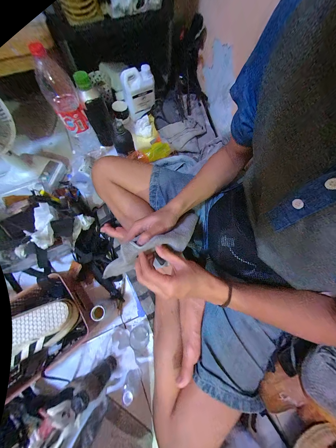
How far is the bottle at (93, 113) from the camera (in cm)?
57.3
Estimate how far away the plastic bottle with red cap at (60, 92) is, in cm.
49.9
